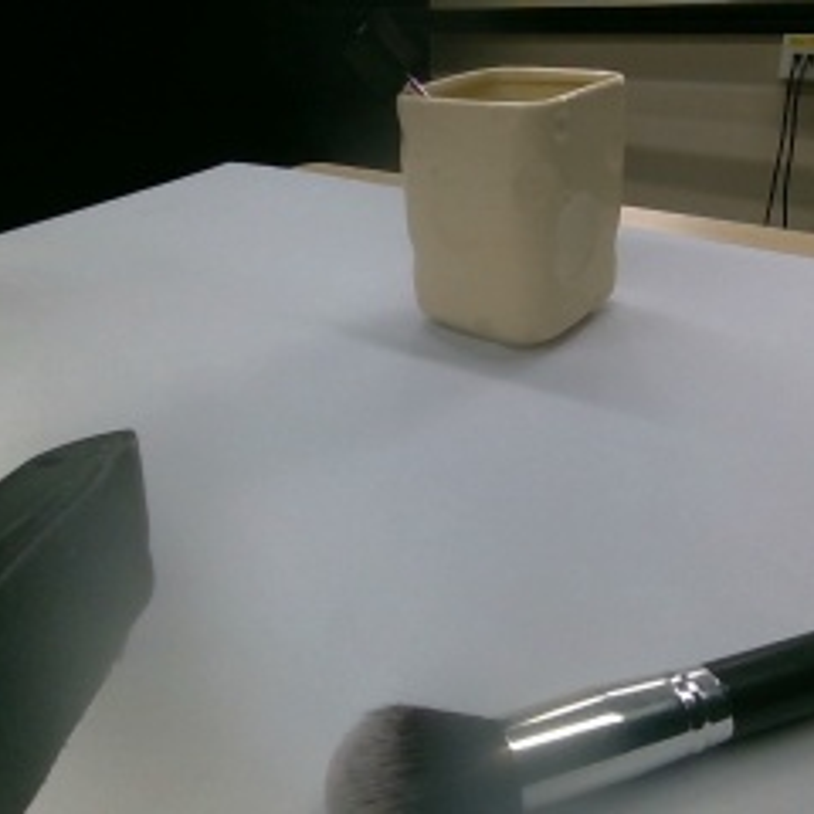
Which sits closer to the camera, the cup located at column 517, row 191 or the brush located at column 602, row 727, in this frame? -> The brush
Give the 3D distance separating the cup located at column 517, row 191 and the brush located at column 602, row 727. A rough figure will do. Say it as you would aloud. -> Twenty-one centimetres
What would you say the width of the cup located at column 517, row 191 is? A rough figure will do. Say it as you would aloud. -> Ten centimetres
